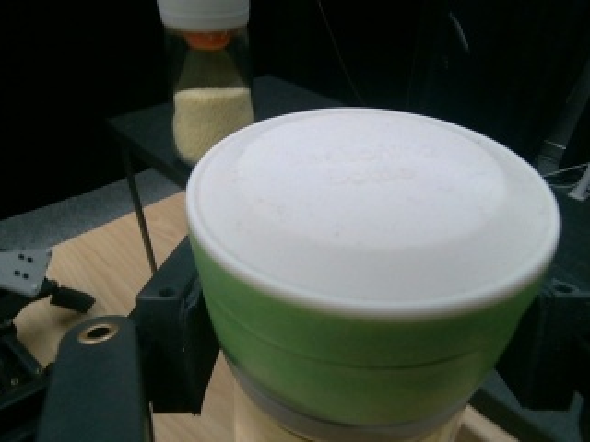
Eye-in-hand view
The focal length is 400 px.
Query: Please report the distance between the lens and the spot at pixel (576, 104). Answer in a sentence.
Result: The spot at pixel (576, 104) appears at a camera distance of 2.0 m.
Query: Say the depth of the spot at pixel (548, 148). Answer in a sentence.
Result: The z-distance from the camera to the spot at pixel (548, 148) is 2.1 m.
Query: Could you figure out which of the spot at pixel (2, 336) and the spot at pixel (566, 387) is farther away? Answer in a sentence.
Result: Of the pair the spot at pixel (2, 336) and the spot at pixel (566, 387), the one farther out is the spot at pixel (2, 336).
Query: What's the straight distance from the spot at pixel (458, 54) over to the spot at pixel (323, 207)? Answer in a sentence.
Result: A string stretched from the spot at pixel (458, 54) to the spot at pixel (323, 207) would measure 1.8 m.
Query: Say which is more distant from the camera: the spot at pixel (458, 54) or the spot at pixel (323, 207). Answer in a sentence.
Result: Between the spot at pixel (458, 54) and the spot at pixel (323, 207), the one lying at greater depth is the spot at pixel (458, 54).
Query: depth from camera for the spot at pixel (550, 109)
Answer in a sentence.
Result: Looking through the camera, the spot at pixel (550, 109) is about 2.0 m away.
